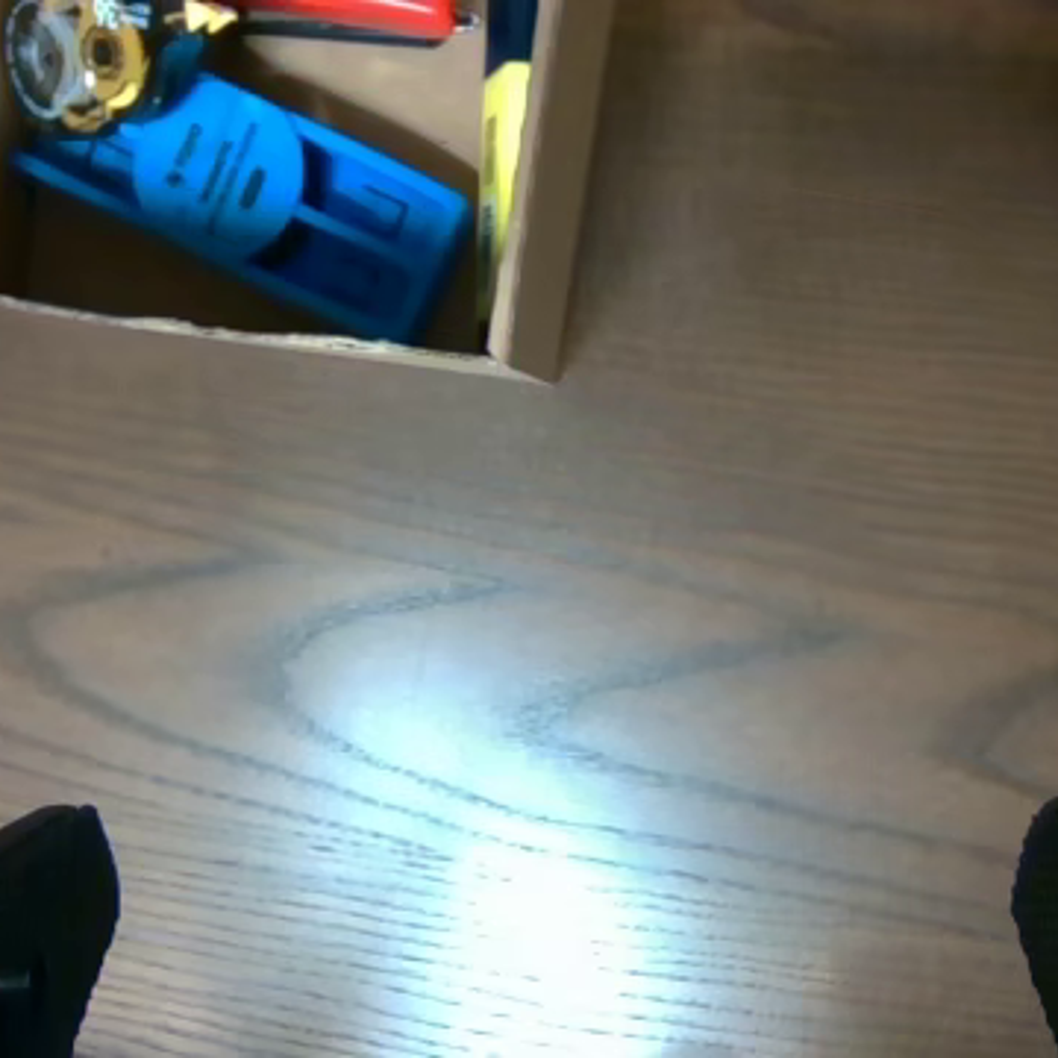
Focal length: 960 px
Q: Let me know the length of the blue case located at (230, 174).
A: 4.3 inches
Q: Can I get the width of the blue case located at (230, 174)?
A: 1.9 inches
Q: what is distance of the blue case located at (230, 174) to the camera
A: 11.2 inches
